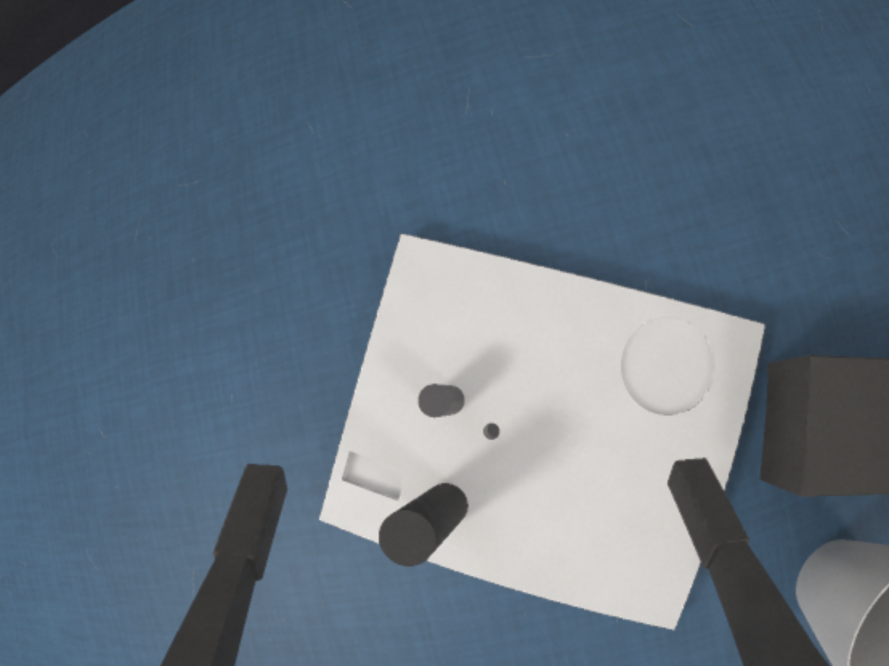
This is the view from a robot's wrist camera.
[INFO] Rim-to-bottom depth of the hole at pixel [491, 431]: 0.016 m
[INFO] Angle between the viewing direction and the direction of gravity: 14 deg
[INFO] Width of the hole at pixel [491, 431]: 0.008 m
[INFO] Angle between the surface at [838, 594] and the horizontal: 83 deg
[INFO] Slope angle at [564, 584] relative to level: 0 deg
